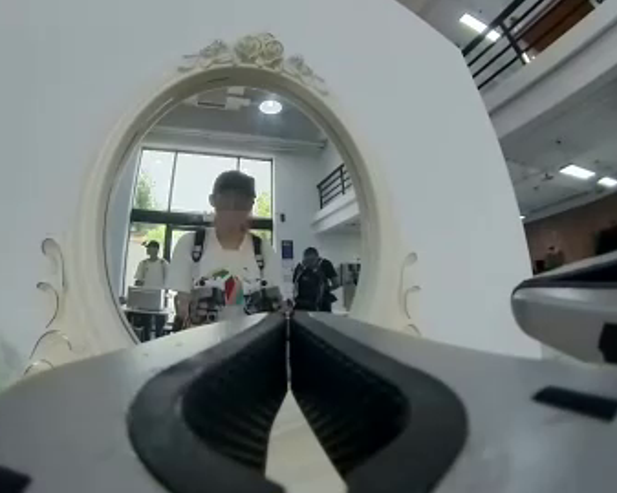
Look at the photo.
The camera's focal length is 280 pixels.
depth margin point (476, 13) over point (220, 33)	304.4 centimetres.
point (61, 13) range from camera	31.5 centimetres.
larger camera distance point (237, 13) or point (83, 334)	Point (237, 13).
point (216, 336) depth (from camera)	7.4 centimetres.
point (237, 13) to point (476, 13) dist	572.9 centimetres.
